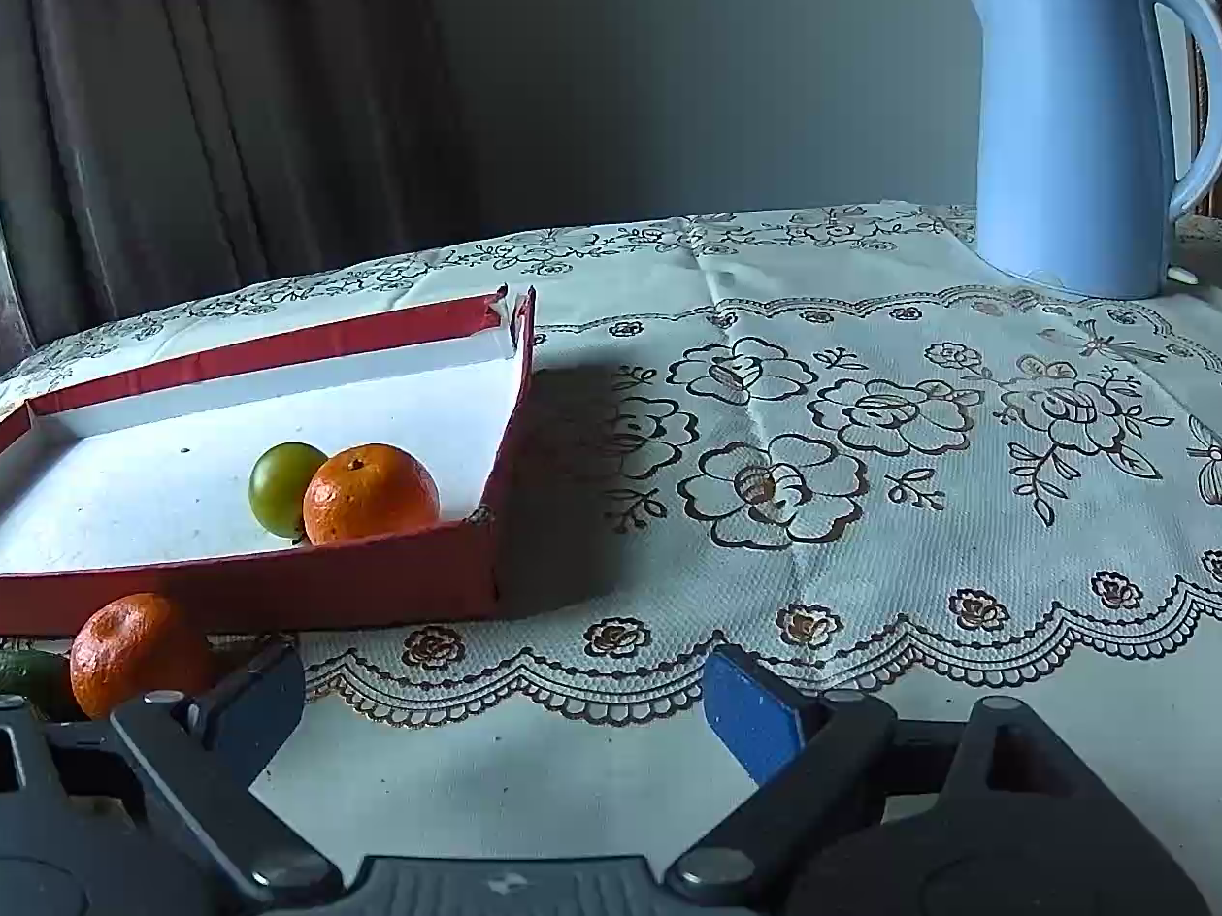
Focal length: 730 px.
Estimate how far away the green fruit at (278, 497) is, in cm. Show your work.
Physical size ≈ 3.3 cm
Opposite edges: (268, 530), (296, 442)
Size in the image = √((296 - 268)² + (530 - 442)²) = 92 px
Depth = focal length × physical size / size in the image = 730 × 3.3 / 92 = 26.2 cm
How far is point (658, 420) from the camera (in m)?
0.289
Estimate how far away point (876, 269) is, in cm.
40.5
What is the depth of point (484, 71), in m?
1.154
